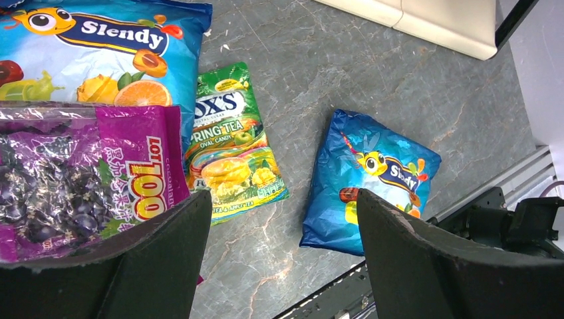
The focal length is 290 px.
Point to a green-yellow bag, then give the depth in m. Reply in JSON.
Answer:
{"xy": [232, 147], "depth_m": 0.313}

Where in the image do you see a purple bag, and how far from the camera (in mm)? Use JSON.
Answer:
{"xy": [73, 173], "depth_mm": 181}

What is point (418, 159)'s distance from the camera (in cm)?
40.8

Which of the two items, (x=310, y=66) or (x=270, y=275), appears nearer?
(x=270, y=275)

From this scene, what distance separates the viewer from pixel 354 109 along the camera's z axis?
0.416 m

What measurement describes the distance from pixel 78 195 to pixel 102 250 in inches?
5.36

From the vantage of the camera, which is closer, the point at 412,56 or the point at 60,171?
the point at 60,171

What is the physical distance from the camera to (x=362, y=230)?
0.451 feet

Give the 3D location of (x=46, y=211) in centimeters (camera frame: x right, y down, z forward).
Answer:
(-14.7, 3.1, 17.4)

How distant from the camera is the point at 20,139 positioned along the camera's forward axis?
6.62 inches

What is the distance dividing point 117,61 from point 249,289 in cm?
27.7

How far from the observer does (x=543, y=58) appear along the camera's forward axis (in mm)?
574

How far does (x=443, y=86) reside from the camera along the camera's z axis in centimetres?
49.5

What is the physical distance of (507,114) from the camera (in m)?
0.571

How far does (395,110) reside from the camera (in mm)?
447

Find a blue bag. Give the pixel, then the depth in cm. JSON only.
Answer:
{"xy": [99, 46], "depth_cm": 24.1}

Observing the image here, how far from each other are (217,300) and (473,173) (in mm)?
482

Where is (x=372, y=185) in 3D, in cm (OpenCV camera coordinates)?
(11.0, 3.2, 37.0)

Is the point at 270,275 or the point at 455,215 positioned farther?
the point at 455,215

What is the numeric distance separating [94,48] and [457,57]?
55.3 cm
